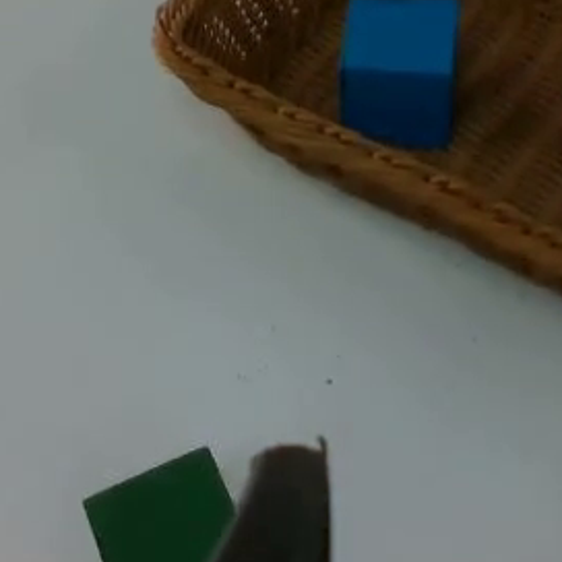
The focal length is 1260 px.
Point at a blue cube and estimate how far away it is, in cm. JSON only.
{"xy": [399, 42], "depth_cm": 55.8}
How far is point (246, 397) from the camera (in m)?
0.527
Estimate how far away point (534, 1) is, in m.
0.636
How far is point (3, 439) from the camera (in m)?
0.528
